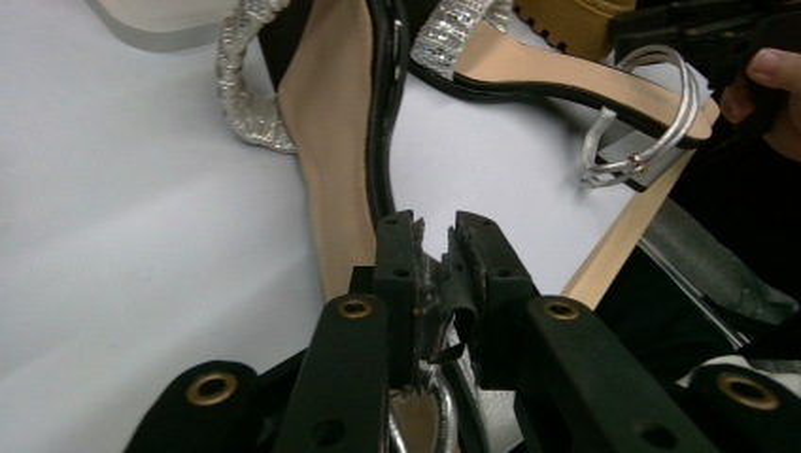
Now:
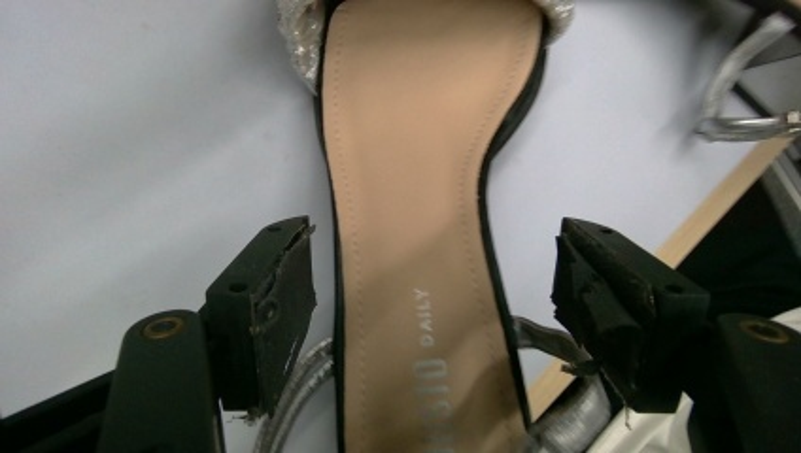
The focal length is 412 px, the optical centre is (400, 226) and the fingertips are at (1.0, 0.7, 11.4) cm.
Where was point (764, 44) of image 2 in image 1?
[605, 125]
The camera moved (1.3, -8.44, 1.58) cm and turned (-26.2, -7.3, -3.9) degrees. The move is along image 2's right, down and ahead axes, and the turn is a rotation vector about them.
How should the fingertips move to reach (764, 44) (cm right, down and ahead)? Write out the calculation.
Same point in image 1: (605, 125)
Lens distortion: small
Corrected for the turn = (605, 125) rotated by (26.2, 7.3, 3.9) degrees = (762, -119)
Shift in y = -119 - 44 = -163 px
Pixels from centre = -119 - 226 = -345 px
Depth = (focal length * move down - pixels from centre * move ahead) / shift = (412 * (-8.44) - (-345) * 1.58) / (-163) = (-3477.28 - (-545.1)) / (-163) = -2932.18 / (-163) = 18.0 cm
Right of the camera: about 16.0 cm
Down from the camera: about -8.1 cm
Offset = (right, down, depth) - fingertips = (16.0, -8.1, 18.0) - (1.0, 0.7, 11.4) = (15.0, -8.8, 6.6) cm
Would the fingertips close on that exact spot? no
